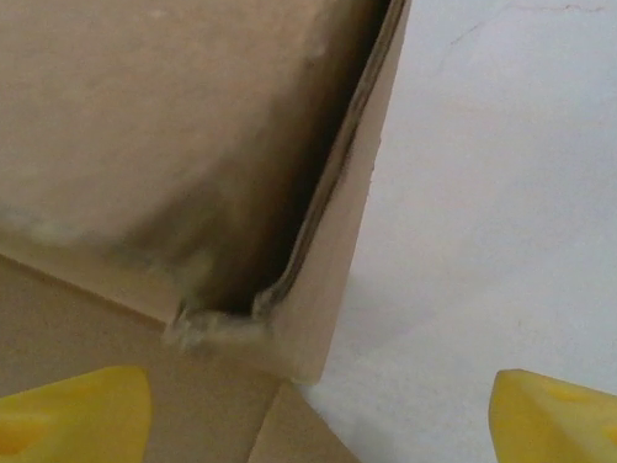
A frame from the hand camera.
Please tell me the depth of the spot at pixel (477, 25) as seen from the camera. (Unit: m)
0.27 metres.
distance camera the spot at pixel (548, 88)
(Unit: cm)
25 centimetres.
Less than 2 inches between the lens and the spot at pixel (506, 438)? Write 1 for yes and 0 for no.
0
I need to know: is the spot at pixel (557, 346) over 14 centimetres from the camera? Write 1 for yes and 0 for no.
1
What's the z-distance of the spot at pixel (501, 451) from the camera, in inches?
4 inches.
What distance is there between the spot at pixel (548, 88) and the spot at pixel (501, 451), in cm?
22 centimetres.
